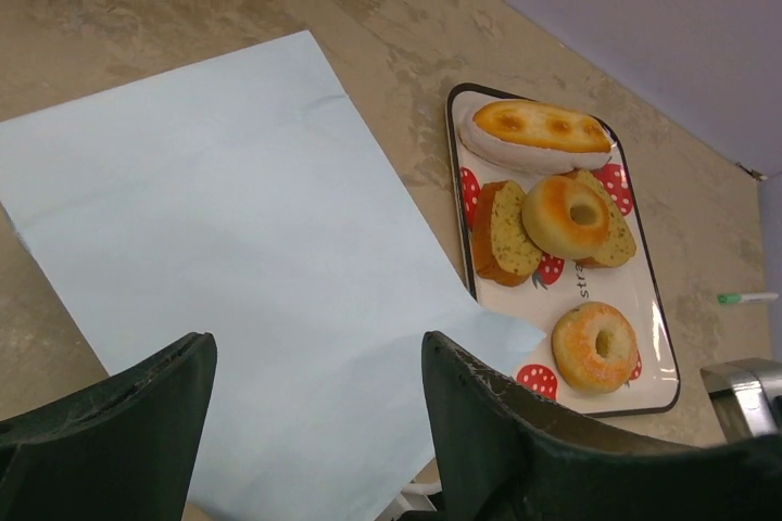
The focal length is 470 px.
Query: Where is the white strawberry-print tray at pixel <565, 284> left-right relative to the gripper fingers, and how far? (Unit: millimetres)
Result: right: 246mm
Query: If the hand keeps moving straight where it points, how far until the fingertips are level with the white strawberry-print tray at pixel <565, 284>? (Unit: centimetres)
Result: 23cm
